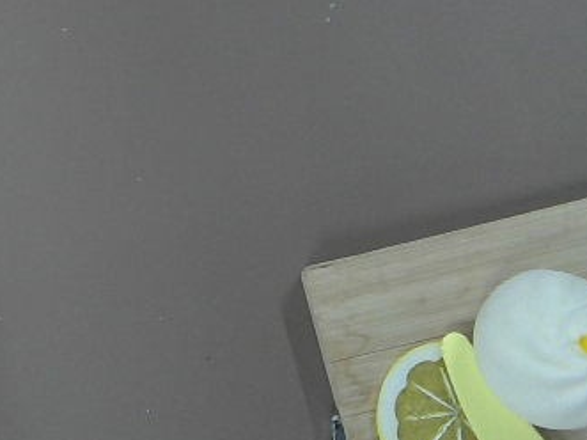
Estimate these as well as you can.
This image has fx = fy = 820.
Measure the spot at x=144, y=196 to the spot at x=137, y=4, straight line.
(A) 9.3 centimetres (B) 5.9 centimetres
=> (A) 9.3 centimetres
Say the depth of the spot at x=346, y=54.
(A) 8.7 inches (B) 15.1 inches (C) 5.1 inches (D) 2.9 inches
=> (B) 15.1 inches
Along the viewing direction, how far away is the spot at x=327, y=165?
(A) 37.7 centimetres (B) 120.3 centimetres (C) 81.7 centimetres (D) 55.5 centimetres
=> (A) 37.7 centimetres
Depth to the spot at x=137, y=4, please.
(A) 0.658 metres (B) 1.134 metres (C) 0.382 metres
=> (C) 0.382 metres
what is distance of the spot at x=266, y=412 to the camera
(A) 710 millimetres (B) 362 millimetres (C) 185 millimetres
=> (B) 362 millimetres
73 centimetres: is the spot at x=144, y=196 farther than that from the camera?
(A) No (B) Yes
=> (A) No
